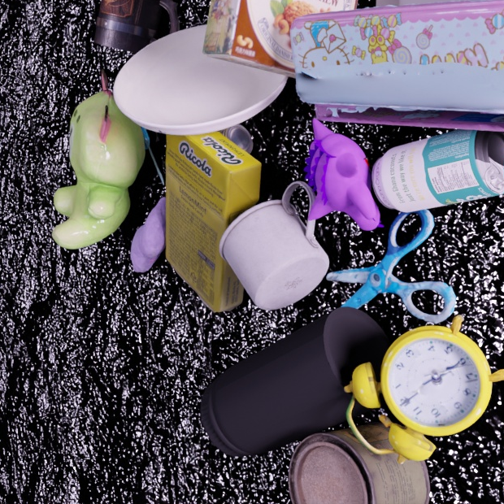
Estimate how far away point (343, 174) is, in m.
0.605
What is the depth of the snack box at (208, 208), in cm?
77.4
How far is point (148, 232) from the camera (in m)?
0.863
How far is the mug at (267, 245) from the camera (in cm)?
69.2
